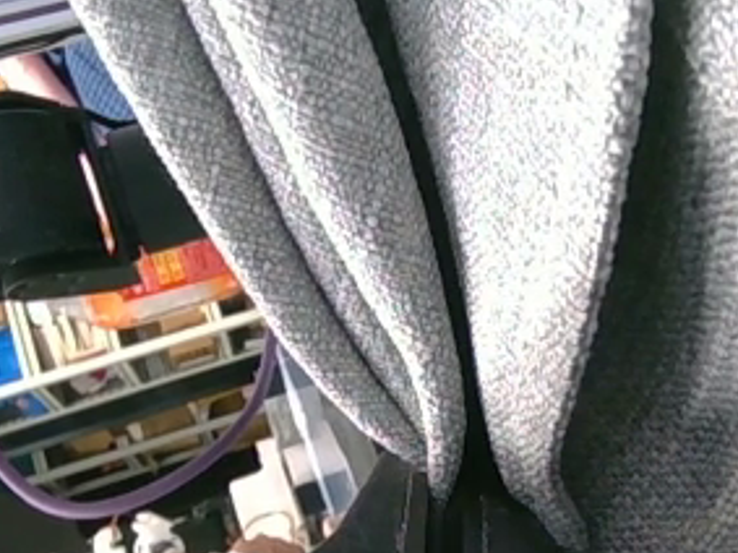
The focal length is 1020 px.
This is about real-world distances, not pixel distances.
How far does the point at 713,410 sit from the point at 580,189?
0.079ft

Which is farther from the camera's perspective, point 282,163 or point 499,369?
point 282,163

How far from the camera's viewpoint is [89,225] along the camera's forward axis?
0.479m

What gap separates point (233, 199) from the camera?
13.5 centimetres

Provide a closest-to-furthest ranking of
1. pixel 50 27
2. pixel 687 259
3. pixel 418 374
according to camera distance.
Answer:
pixel 687 259 → pixel 418 374 → pixel 50 27

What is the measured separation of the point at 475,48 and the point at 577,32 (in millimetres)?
19

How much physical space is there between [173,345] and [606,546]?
315.7 centimetres

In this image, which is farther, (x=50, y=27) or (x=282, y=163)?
(x=50, y=27)

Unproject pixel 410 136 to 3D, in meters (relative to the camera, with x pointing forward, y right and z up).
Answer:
(0.116, 0.005, 0.015)

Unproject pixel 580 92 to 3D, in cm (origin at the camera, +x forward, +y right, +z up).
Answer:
(7.6, 1.6, 1.4)

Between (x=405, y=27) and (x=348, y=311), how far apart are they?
0.142ft

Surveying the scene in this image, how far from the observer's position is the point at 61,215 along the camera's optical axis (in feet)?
1.557

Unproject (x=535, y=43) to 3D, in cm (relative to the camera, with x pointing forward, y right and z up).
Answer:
(8.1, 1.3, 1.8)

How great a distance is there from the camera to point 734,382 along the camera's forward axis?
0.081 meters

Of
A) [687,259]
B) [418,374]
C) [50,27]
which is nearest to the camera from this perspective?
[687,259]

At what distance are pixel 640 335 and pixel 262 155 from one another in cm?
5.6

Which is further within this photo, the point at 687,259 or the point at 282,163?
the point at 282,163

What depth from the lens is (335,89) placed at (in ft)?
0.344

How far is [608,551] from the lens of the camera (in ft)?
0.380

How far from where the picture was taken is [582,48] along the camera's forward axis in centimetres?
7.4

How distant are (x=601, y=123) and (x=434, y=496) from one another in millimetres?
63

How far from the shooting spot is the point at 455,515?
121mm

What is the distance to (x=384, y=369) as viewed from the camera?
0.139 meters
